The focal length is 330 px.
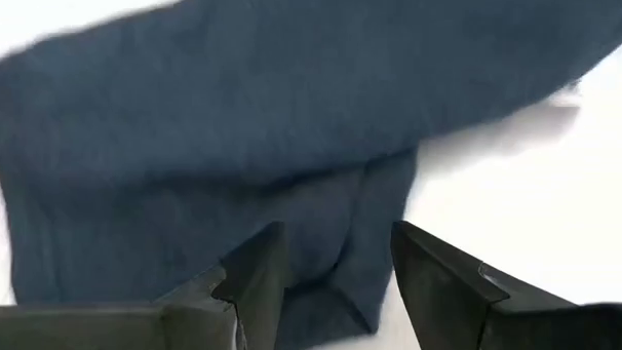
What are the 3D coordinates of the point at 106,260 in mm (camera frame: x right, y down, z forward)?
(-96, 40, 153)

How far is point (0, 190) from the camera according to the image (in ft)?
0.540

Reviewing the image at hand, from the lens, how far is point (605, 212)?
14.9cm

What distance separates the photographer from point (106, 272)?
0.151 m

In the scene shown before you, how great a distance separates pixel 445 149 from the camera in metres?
0.166

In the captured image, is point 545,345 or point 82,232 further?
point 82,232

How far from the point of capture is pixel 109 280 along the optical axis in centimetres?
15.0

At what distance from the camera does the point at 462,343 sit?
6.5 cm

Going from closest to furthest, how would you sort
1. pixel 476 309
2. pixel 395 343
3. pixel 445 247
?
pixel 476 309 < pixel 445 247 < pixel 395 343

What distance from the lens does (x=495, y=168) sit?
0.160 m

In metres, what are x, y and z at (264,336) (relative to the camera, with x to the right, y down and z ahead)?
(-0.011, 0.037, 0.076)

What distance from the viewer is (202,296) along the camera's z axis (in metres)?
0.060

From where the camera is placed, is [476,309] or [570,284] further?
[570,284]

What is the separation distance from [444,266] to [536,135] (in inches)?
5.21

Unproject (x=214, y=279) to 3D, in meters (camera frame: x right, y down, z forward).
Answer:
(-0.020, 0.021, 0.067)

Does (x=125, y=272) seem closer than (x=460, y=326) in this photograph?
No

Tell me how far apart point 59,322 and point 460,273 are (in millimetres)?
67

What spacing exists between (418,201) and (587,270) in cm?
7.4

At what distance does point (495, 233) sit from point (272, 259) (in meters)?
0.113

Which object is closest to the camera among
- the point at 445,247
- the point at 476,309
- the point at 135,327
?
the point at 135,327

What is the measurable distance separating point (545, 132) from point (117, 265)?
0.218m

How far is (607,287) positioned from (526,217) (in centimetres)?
4.1

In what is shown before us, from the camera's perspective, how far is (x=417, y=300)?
0.085 m
